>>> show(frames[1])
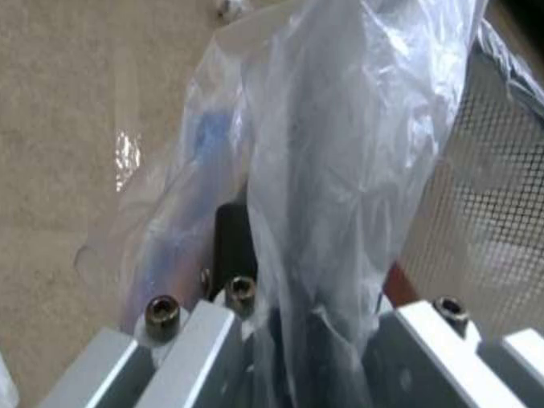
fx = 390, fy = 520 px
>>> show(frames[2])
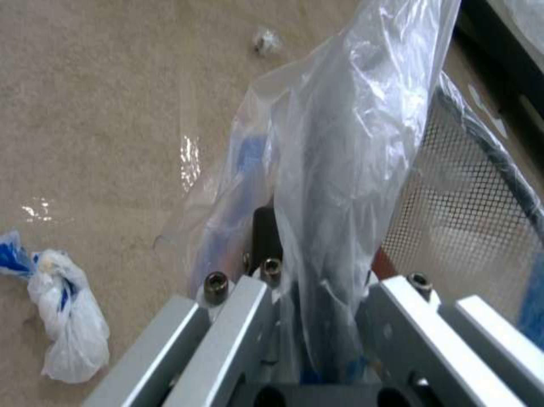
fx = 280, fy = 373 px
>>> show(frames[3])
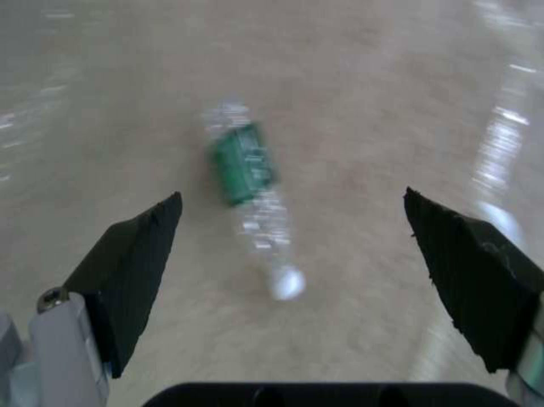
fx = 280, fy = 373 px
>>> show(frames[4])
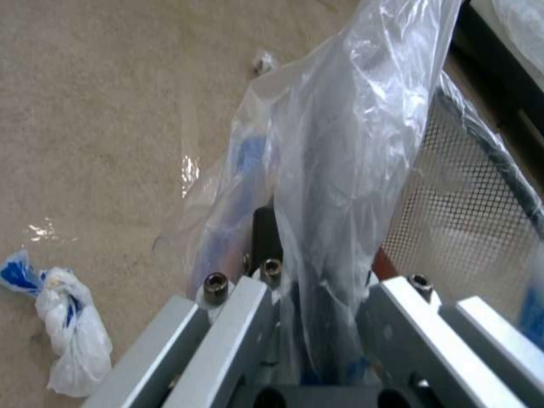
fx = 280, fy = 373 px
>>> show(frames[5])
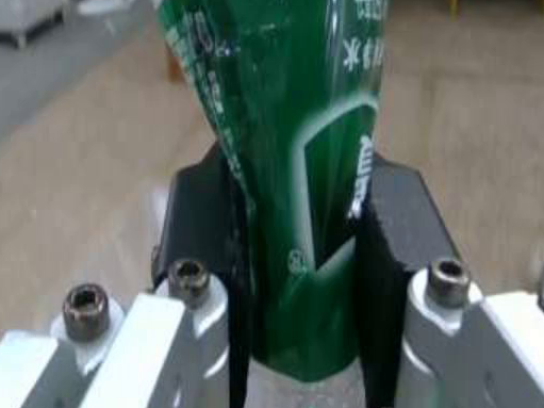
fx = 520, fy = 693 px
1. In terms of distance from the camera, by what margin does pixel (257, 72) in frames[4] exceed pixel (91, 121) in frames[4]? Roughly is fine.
35 cm, approximately.
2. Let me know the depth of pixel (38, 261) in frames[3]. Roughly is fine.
The camera is 27 cm from pixel (38, 261) in frames[3].
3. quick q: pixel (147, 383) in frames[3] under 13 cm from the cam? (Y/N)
N
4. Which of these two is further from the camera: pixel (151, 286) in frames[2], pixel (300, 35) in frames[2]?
That's pixel (300, 35) in frames[2].
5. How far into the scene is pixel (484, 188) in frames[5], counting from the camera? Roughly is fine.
Roughly 120 cm from the viewpoint.
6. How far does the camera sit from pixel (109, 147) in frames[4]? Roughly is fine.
The depth is 57 cm.
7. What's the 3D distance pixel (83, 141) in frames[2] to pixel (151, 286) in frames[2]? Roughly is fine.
Straight line: 25 cm.
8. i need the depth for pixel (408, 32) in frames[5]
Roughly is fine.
Close to 194 cm.
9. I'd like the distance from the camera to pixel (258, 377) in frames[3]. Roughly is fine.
About 32 cm from the camera.
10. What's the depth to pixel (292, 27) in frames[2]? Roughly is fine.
Roughly 112 cm from the viewpoint.
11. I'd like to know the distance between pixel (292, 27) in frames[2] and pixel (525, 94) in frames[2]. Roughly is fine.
Roughly 225 cm in a straight line.
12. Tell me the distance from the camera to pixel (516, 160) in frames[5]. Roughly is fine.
It's roughly 128 cm from the lens.
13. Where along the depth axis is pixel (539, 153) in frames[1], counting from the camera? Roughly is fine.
Maybe 19 cm.
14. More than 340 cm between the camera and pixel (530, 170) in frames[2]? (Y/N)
N
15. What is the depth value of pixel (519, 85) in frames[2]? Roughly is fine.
Approximately 225 cm.
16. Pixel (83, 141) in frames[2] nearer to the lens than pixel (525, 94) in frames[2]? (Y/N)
Y
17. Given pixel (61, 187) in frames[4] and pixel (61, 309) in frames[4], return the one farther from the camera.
Pixel (61, 187) in frames[4], it's more distant.
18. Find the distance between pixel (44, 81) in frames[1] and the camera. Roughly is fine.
Its depth is about 60 cm.
